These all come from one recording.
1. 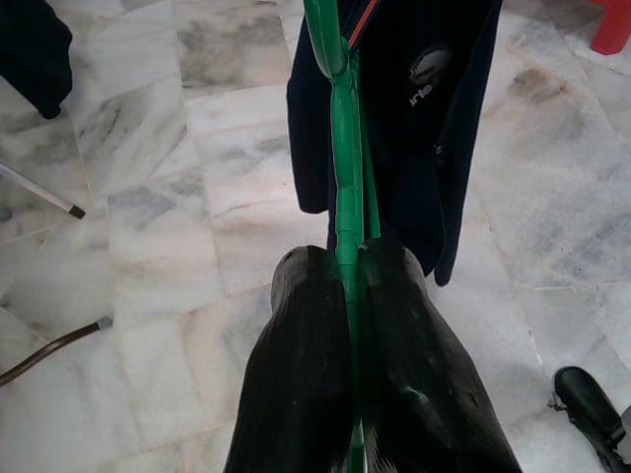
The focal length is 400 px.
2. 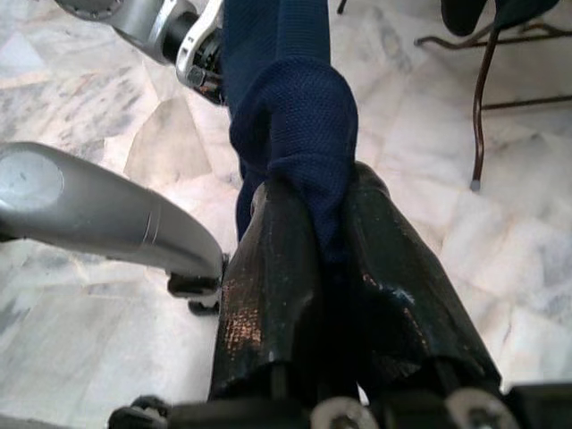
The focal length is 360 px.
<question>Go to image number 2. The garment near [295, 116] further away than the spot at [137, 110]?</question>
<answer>No.</answer>
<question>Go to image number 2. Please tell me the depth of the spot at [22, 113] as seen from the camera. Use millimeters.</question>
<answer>1183 mm.</answer>
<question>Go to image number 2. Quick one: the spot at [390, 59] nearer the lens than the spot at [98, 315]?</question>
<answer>No.</answer>
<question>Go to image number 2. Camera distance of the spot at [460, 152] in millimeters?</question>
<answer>1090 mm.</answer>
